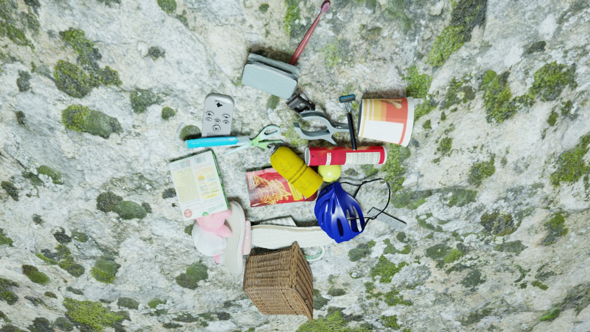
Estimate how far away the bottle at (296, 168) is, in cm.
114.5
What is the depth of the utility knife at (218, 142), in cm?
112.2
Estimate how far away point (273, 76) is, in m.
0.98
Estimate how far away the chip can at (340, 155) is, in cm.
113.8
